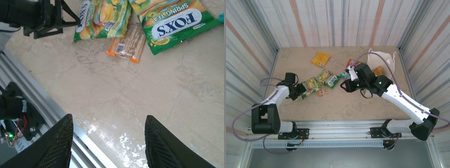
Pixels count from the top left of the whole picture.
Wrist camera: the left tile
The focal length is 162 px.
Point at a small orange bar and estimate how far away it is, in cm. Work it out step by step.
Pixel: (127, 43)
Edge pixels: (122, 58), (132, 24)
Apparent size = √((132 - 122)² + (58 - 24)²) = 35 px
Real size ≈ 8.5 cm
Depth = focal length · real size / apparent size = 162 · 8.5 / 35 = 39.3 cm
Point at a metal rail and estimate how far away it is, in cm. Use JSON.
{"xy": [42, 103], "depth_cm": 45.2}
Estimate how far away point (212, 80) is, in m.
0.295
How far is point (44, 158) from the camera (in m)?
0.060
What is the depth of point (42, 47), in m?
0.510
